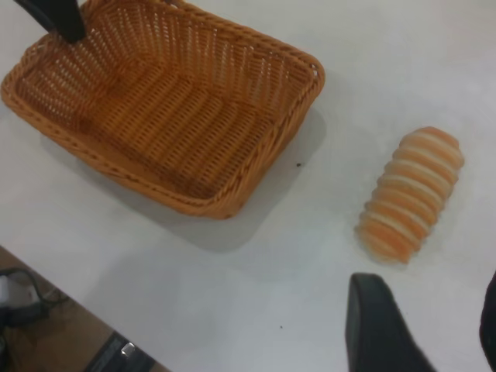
| the bread near (410, 194) grip opening | 0.063 m |
